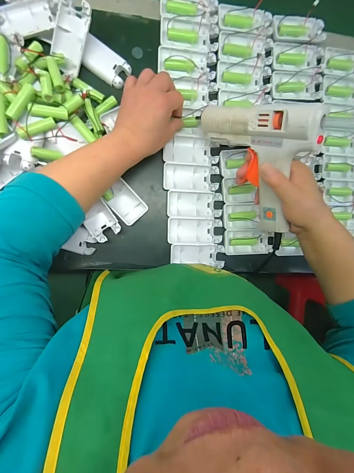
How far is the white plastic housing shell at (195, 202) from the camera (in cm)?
41.9
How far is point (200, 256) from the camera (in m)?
0.416
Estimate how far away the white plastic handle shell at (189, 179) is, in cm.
41.9
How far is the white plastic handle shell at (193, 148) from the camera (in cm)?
41.8
